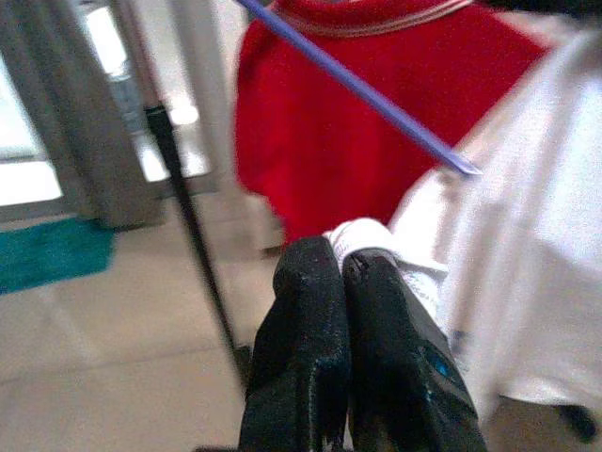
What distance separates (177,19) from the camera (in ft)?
3.695

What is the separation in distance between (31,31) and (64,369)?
0.836 m

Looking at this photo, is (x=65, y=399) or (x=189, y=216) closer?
(x=189, y=216)

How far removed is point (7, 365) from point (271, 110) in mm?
986

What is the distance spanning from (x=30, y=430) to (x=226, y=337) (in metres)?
0.582

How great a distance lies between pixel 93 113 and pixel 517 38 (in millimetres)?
1071

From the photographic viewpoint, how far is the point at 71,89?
1.009m

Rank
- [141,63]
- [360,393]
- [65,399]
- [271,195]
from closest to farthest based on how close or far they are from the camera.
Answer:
[360,393] → [141,63] → [271,195] → [65,399]

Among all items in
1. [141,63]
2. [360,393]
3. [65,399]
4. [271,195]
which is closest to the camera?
[360,393]

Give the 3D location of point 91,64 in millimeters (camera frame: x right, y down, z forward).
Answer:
(-567, -426, 1008)

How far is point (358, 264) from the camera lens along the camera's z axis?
81mm

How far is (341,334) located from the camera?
62 mm

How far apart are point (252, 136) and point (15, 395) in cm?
88.9

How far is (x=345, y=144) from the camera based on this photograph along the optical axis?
0.465 metres

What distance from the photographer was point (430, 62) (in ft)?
1.181

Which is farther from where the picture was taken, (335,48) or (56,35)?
(56,35)

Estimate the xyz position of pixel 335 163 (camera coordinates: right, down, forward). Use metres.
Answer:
(0.038, -0.079, 0.488)

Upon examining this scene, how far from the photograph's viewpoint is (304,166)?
0.522m

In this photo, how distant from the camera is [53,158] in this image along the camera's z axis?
110.1cm

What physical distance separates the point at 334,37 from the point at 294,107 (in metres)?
0.110

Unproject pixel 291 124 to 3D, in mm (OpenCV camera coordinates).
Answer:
(-19, -131, 502)

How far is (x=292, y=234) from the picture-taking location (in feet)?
1.948

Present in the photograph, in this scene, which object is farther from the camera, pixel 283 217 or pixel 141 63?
pixel 283 217
